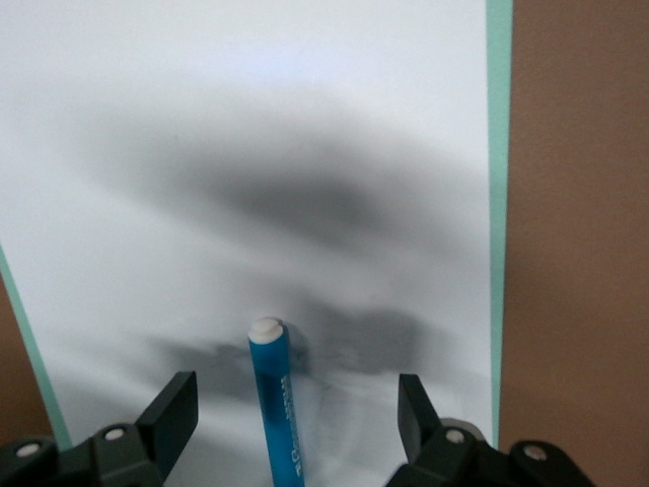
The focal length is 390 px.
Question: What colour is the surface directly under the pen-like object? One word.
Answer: White

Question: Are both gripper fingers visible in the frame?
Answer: Yes, both are visible.

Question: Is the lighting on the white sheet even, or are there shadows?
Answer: It's uneven, with soft dark shadows across the sheet.

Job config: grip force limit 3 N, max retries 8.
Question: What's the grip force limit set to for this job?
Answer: The grip force limit is 3 N.

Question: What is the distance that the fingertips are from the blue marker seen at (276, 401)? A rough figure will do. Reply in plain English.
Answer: Around 18 millimeters, I'd say.

